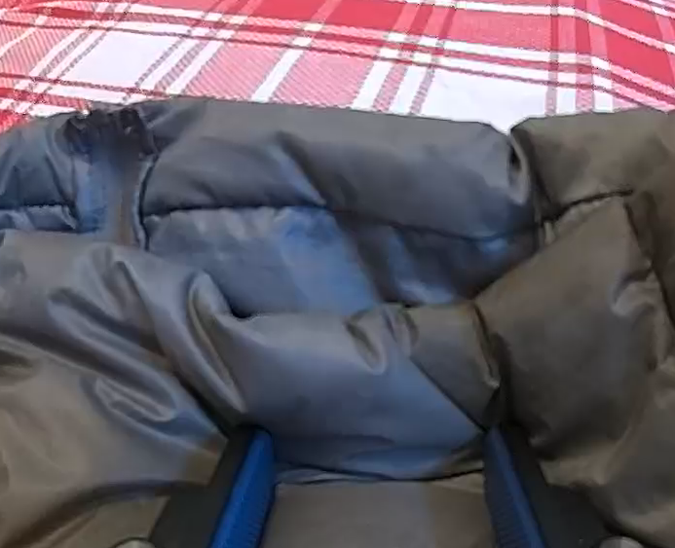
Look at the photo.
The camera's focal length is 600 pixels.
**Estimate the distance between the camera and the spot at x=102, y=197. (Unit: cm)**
12.6

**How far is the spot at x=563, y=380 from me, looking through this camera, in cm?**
9.6

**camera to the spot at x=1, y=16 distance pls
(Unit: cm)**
28.5

